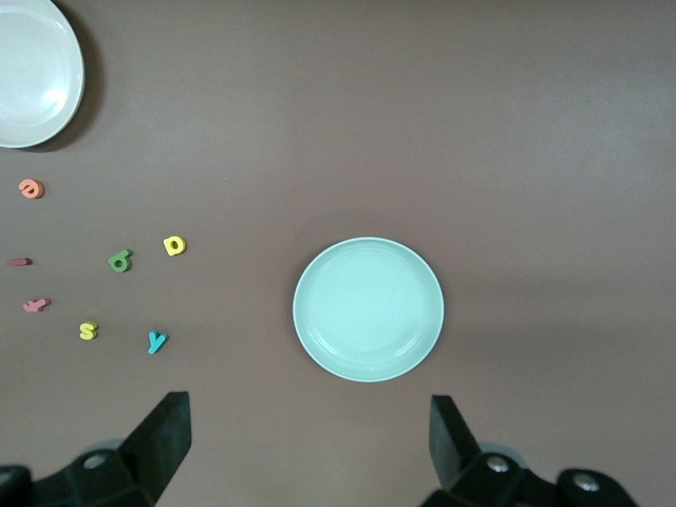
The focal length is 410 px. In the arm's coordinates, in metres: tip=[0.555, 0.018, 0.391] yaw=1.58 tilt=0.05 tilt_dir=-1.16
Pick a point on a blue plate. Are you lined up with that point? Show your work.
Blue plate: at (370, 298)
Where the gripper would land: (343, 260)
Offset right in the picture ≈ 0.036 m
Offset up in the picture ≈ -0.053 m
Picture right, in the arm's axes = (cos(yaw), sin(yaw)) = (cos(1.58), sin(1.58)) = (-0.009, 1.000)
Picture up, in the arm's axes = (-sin(yaw), cos(yaw)) = (-1.000, -0.009)
Move = offset right × picture right + offset up × picture up = 0.036 × (-0.009, 1.000) + (-0.053) × (-1.000, -0.009) = (0.053, 0.036) m
New position = tip + move = (0.555, 0.018) + (0.053, 0.036) = (0.608, 0.054) m
Distance to move = √(0.053² + 0.036²) = 0.064 m
Lined up (within 0.02 m)? 0.064 ≥ 0.02, so no
